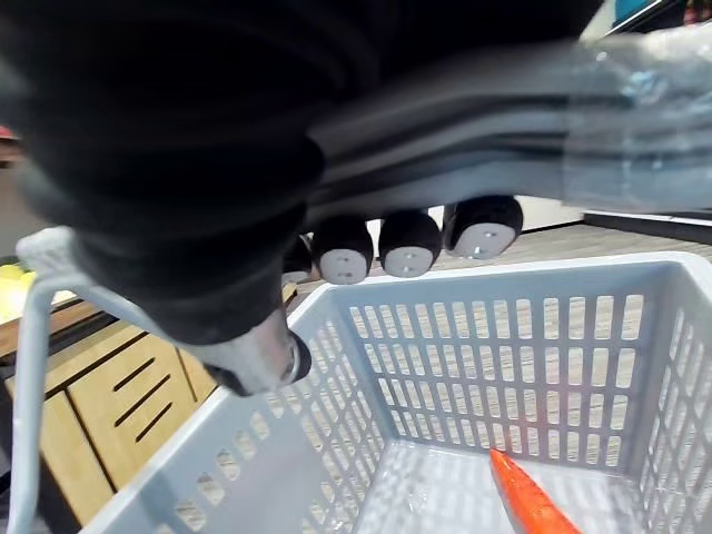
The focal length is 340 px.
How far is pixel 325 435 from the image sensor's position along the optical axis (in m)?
0.295

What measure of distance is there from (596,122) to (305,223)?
2.50 inches

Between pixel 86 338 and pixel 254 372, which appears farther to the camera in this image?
pixel 86 338

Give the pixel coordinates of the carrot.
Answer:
(532, 502)

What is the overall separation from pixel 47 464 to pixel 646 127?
1.076m

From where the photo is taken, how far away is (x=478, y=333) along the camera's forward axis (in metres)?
0.274

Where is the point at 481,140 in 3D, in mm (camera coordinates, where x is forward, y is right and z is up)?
(72, 29, 30)

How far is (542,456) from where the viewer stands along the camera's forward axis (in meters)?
0.301

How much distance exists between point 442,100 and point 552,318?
20.6 cm

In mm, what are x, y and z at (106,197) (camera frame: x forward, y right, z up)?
(50, -36, 12)

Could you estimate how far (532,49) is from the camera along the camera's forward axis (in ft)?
0.200

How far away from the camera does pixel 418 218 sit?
3.37 inches

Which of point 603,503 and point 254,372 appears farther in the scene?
point 603,503

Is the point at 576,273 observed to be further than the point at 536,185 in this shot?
Yes

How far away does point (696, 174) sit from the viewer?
0.062 meters

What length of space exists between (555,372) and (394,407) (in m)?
0.168

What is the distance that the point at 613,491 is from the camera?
26.3cm

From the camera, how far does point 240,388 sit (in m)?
0.089
